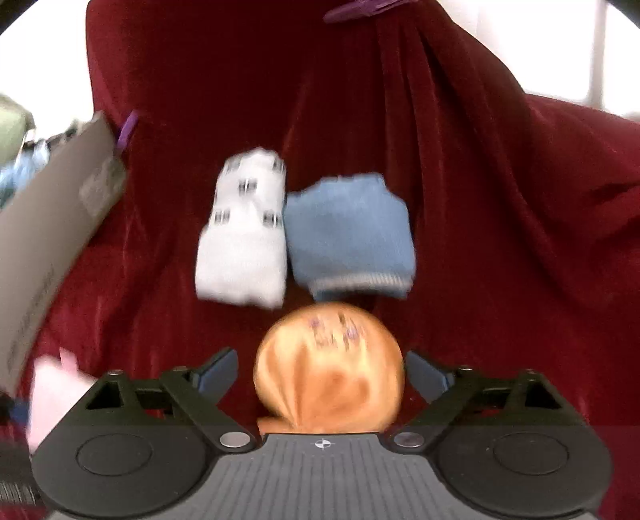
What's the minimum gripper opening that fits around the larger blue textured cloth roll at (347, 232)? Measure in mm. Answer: 74 mm or so.
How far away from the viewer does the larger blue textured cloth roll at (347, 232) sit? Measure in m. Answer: The camera is 0.165 m from the larger blue textured cloth roll at (347, 232).
